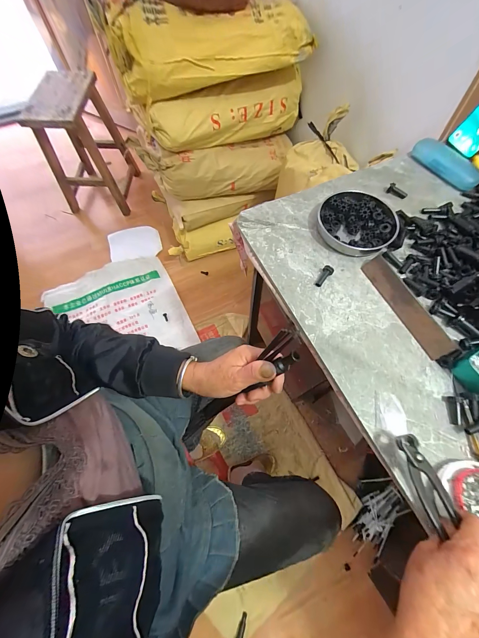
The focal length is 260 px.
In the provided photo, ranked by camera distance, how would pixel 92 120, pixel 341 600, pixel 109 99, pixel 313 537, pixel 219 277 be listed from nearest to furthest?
pixel 313 537 → pixel 341 600 → pixel 219 277 → pixel 109 99 → pixel 92 120

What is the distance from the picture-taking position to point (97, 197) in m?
1.575

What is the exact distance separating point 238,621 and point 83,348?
109.1 cm

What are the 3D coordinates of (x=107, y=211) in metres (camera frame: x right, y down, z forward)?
(-0.803, -0.657, 1.614)

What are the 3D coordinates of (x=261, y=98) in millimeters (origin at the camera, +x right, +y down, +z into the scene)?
(79, -798, 956)

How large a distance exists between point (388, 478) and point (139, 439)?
0.981 m

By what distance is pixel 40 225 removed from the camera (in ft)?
5.219

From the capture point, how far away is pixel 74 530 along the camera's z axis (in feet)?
0.631

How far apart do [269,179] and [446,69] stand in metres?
0.623

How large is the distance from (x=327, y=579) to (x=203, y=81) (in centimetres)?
169.3

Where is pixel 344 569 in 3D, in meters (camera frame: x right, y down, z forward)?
(0.357, 0.854, 0.900)

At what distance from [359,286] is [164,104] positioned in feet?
2.891

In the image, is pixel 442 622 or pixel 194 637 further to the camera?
pixel 194 637

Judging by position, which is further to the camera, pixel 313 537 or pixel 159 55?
pixel 159 55

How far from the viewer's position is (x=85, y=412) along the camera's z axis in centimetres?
27.9

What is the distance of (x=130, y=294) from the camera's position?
134.6cm

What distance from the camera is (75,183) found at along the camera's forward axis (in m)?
1.388

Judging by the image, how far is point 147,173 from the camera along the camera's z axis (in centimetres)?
178.8

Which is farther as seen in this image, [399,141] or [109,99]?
[109,99]

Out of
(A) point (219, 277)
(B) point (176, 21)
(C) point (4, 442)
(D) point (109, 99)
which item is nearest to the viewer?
(C) point (4, 442)

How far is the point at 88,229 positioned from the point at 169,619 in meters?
1.740

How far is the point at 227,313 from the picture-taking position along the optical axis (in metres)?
1.285

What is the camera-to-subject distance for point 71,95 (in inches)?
48.26
